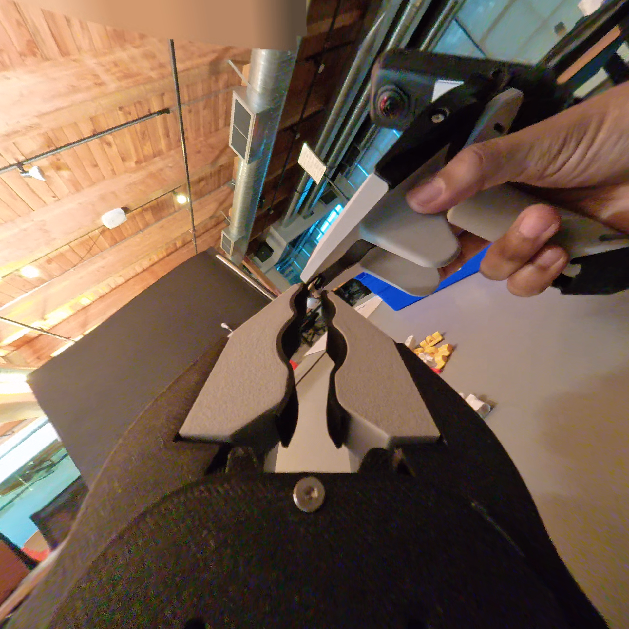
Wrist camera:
**I wonder if the point at (55,245) is further away from the camera than the point at (89,87).
(a) No
(b) Yes**
(b) Yes

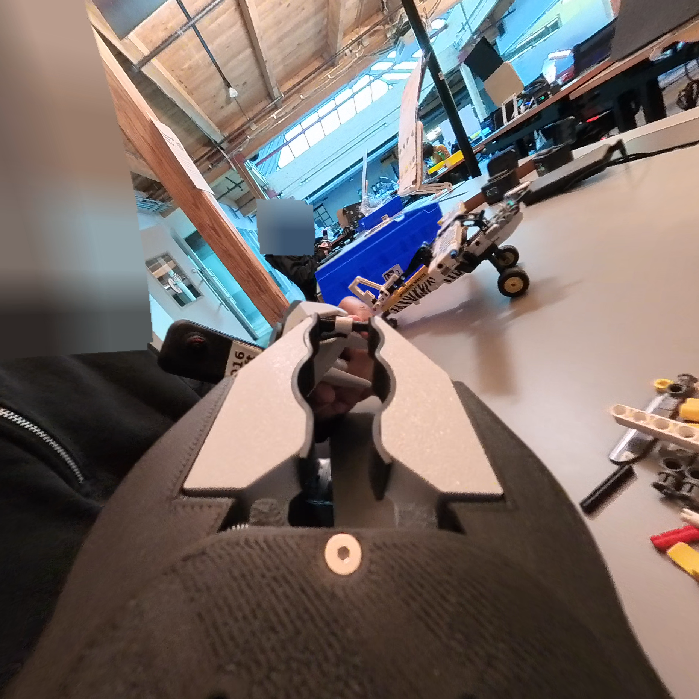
**I wonder if the point at (629,314) is further away from the camera than the point at (27,506).
(a) No
(b) Yes**
(b) Yes

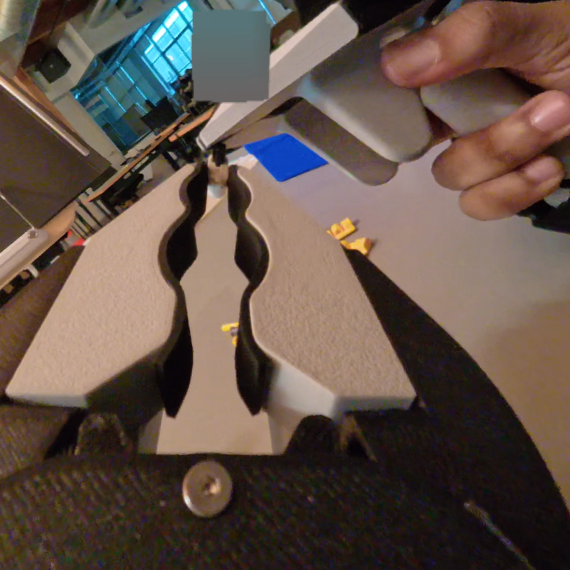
**I wonder if the point at (360,359) is further away from the camera than the point at (538,347).
(a) No
(b) Yes**
(a) No

